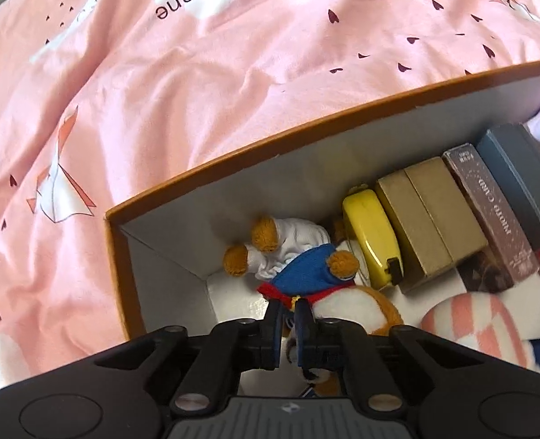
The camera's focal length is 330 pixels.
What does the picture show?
A black gripper reaches into an open box holding a small plush toy and several other items, set on pink patterned fabric.
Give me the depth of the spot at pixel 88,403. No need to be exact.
approximately 5 centimetres
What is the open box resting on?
Pink patterned fabric
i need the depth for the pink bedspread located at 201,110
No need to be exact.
approximately 25 centimetres
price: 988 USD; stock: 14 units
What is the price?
988 USD
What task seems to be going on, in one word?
Grasping
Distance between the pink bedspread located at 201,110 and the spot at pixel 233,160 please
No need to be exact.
approximately 15 centimetres
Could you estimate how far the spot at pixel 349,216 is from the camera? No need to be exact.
approximately 18 centimetres
